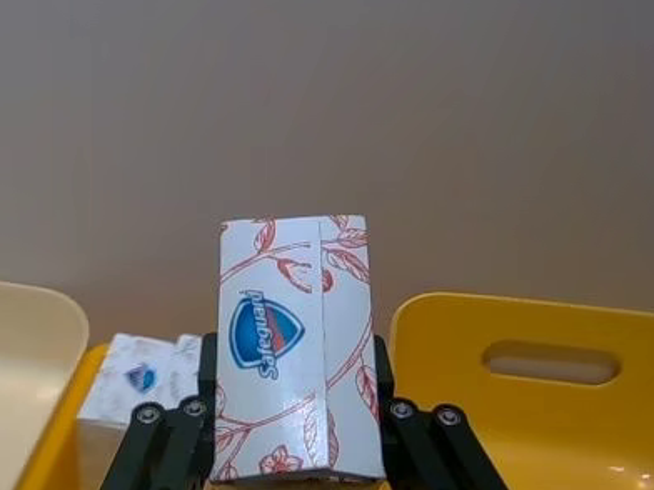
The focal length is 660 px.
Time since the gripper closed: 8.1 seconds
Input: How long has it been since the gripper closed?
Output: 8.1 seconds
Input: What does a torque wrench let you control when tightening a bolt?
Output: It lets you control how much twisting force is applied to the bolt.
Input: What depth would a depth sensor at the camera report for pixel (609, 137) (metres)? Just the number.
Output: 0.329
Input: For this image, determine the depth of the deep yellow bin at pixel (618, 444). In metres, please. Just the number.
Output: 0.443
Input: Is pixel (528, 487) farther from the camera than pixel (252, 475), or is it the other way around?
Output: pixel (528, 487)
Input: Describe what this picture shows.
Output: A black gripper holds up a white Safeguard box with a red leaf and flower pattern, with yellow and cream plastic bins and another white box behind it, against a plain wall.
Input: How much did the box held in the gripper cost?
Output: I can't tell its price from the photo.
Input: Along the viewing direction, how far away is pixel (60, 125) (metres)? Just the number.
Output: 0.348
